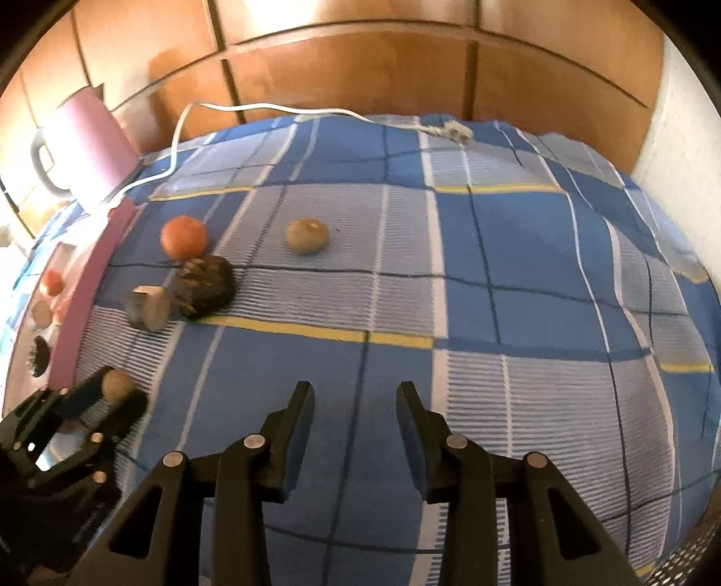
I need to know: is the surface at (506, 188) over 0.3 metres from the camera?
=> no
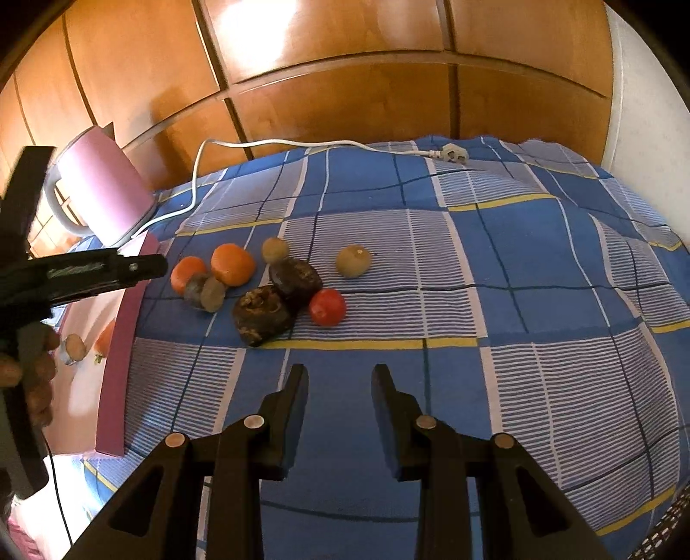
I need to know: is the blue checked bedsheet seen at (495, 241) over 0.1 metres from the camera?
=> yes
